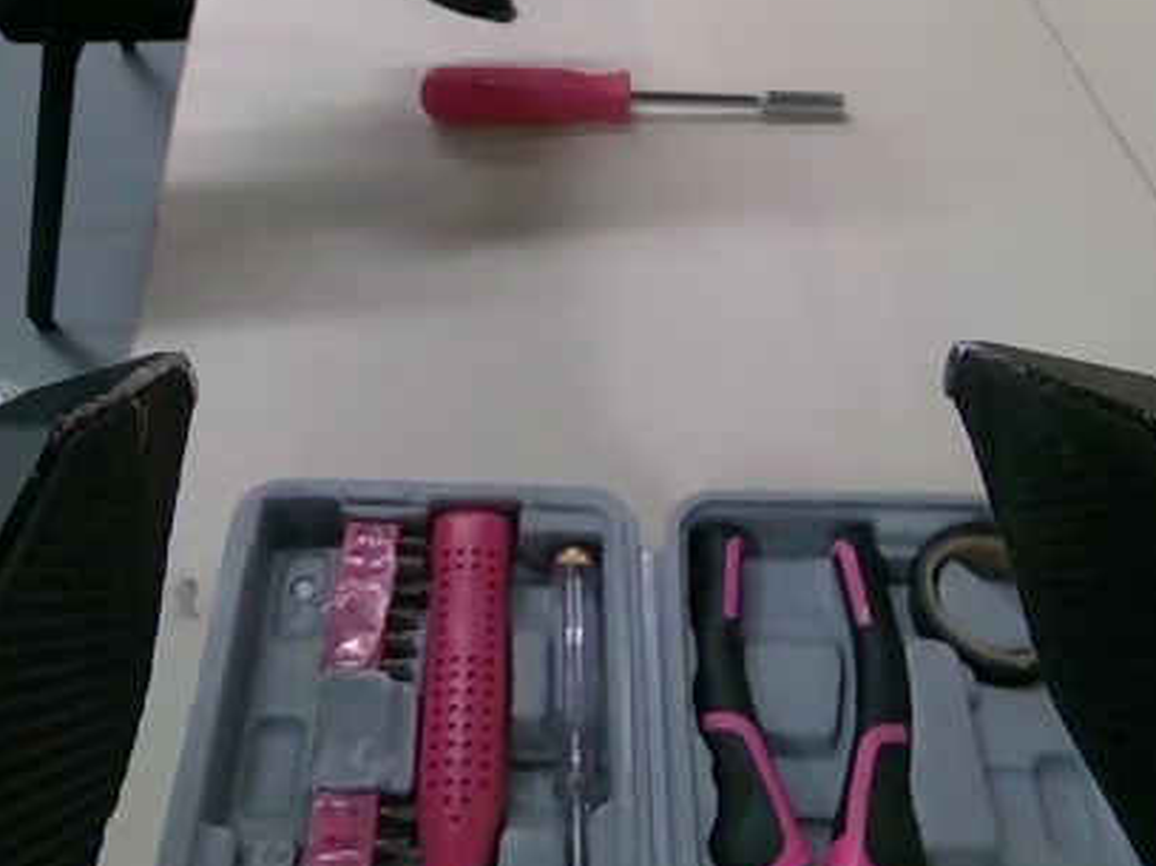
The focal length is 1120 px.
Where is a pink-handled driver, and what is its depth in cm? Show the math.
Position in the image: (464, 708)
Edges: (423, 740), (508, 743)
Apparent size = sqrt((508 - 423)^2 + (743 - 740)^2) = 85 px
True size: about 2.2 cm
Depth = focal length * true size / apparent size = 1120 * 2.2 / 85 = 29.0 cm
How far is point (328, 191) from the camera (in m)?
0.45
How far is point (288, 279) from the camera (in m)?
0.42
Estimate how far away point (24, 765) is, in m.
0.06
